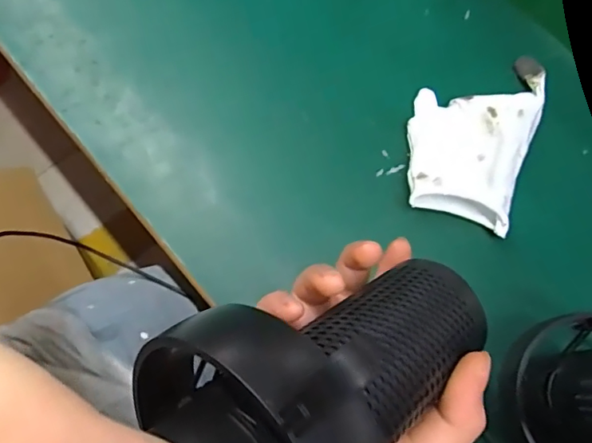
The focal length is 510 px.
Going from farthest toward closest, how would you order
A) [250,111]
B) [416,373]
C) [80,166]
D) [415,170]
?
[80,166]
[250,111]
[415,170]
[416,373]

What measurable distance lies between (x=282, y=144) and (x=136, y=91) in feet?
0.403

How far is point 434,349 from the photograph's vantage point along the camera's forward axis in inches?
7.68

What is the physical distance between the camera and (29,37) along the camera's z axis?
1.326ft

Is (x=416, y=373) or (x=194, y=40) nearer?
(x=416, y=373)

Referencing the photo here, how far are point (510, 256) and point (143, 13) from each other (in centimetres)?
34.8

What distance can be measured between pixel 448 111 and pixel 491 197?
0.073m

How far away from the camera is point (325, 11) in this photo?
42.1 cm

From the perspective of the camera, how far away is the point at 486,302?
0.353 meters

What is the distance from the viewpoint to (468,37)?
0.414 m

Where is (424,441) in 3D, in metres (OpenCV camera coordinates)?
(0.050, 0.086, 0.199)

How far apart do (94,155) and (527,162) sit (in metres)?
0.320

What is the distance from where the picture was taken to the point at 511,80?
1.310ft

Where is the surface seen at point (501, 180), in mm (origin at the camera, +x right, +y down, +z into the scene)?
(145, -29, 359)

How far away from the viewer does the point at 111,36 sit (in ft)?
1.361

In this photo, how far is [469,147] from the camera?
1.188 feet

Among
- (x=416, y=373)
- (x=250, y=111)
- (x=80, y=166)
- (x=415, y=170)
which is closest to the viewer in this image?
(x=416, y=373)

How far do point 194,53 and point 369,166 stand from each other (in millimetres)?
168

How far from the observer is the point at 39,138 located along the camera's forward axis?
45.48 inches

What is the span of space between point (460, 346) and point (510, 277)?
0.567 ft

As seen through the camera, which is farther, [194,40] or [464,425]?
[194,40]

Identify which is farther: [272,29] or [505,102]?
[272,29]

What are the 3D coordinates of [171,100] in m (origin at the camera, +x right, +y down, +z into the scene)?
(-0.098, -0.094, 0.398)
